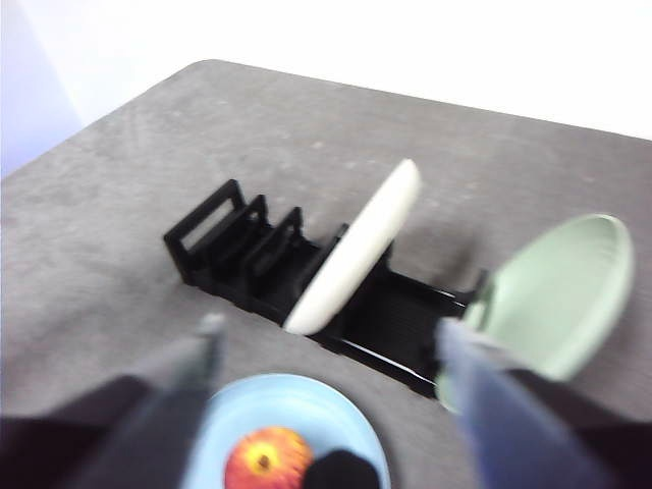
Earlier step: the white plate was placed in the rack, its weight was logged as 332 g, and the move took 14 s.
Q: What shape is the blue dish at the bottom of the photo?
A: It looks round.
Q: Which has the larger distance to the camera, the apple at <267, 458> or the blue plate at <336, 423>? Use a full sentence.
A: Out of the apple at <267, 458> and the blue plate at <336, 423>, the one further from the camera is the blue plate.
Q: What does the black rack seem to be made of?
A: Probably plastic
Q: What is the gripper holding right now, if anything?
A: Nothing that can be seen
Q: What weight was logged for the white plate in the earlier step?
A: The logged weight was 332 g.
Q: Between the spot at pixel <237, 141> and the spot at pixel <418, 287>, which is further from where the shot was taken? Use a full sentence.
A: Of the spot at pixel <418, 287> and the spot at pixel <237, 141>, the one sitting further away is the spot at pixel <237, 141>.
